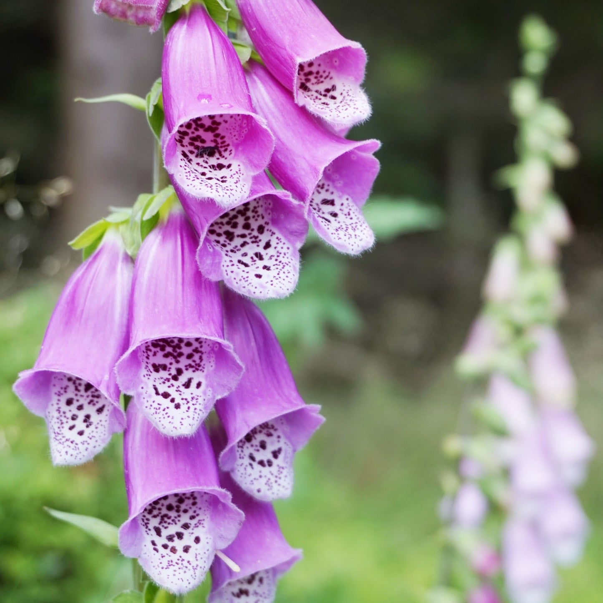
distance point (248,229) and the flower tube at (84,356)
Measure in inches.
1.4
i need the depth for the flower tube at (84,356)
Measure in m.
0.197
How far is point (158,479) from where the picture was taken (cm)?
19.5
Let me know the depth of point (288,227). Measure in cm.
19.8
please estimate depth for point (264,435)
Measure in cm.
20.7
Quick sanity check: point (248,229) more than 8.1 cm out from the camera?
Yes.
